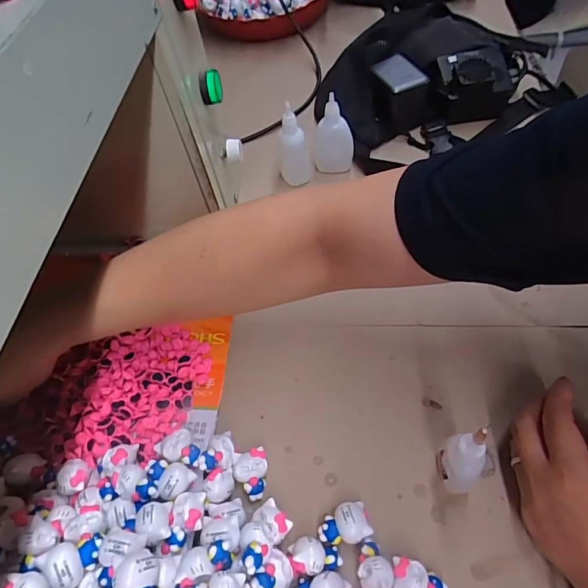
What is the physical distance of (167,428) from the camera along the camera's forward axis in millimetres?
342

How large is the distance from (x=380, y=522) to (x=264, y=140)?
1.572 feet

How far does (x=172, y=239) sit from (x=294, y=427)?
0.177 m

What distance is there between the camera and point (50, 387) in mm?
361

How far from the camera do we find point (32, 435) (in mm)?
343

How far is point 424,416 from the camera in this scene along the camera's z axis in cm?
34.7

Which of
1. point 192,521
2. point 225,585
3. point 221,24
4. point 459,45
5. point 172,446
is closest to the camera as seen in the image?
point 225,585

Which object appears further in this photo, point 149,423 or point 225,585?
point 149,423

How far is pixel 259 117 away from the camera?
0.752 metres

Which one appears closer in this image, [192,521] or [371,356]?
[192,521]

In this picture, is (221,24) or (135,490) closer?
(135,490)

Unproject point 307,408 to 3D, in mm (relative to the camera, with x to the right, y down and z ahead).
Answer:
(11, 95, 362)

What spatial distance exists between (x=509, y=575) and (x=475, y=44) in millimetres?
610

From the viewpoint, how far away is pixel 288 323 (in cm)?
41.0

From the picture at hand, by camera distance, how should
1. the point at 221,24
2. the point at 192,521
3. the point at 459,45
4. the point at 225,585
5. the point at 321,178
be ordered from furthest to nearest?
1. the point at 221,24
2. the point at 459,45
3. the point at 321,178
4. the point at 192,521
5. the point at 225,585

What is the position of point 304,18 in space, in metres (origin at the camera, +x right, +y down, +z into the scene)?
(0.018, -0.466, 0.745)

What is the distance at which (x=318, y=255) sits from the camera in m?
0.293

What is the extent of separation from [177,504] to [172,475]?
0.020 m

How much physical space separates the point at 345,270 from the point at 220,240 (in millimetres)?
86

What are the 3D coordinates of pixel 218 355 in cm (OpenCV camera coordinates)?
(-6.6, 5.4, 38.1)

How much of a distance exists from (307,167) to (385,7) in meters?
0.479

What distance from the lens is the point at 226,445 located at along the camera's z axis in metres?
0.327

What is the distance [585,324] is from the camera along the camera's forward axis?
1.227 ft
